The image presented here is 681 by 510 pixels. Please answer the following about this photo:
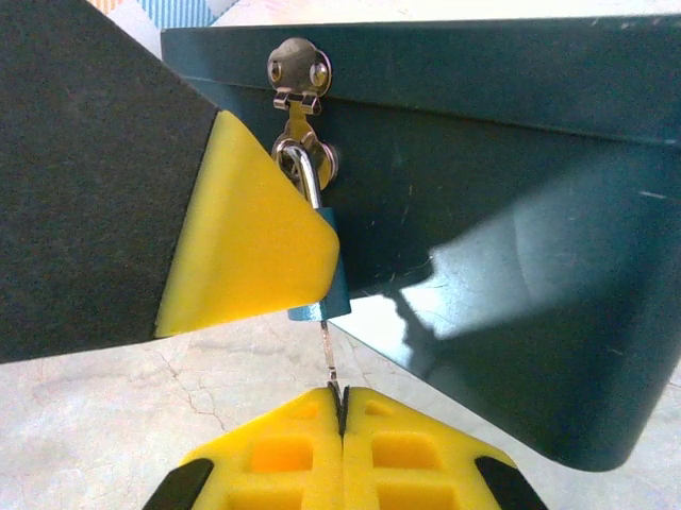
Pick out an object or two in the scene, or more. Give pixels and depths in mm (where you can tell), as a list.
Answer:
- padlock (336, 285): 94 mm
- thin key (330, 356)

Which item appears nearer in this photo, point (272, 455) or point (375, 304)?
point (272, 455)

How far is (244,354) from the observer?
0.228 m

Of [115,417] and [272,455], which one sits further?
[115,417]

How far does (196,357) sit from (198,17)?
0.592 meters

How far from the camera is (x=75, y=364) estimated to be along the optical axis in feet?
0.926

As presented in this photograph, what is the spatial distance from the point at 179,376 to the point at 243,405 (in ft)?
0.170

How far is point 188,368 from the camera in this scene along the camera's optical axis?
0.782 feet

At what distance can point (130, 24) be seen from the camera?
0.577 metres

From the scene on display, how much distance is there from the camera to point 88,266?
54mm

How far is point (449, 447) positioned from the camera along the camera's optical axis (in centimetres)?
6.6

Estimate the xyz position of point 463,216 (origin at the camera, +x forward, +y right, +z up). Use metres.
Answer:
(0.080, 0.024, 0.008)

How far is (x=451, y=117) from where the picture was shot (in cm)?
7.5

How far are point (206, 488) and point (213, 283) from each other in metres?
0.029

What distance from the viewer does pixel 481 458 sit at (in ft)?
0.207

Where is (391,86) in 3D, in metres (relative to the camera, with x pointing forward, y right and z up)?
(0.081, 0.011, 0.033)

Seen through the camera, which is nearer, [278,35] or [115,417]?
[278,35]
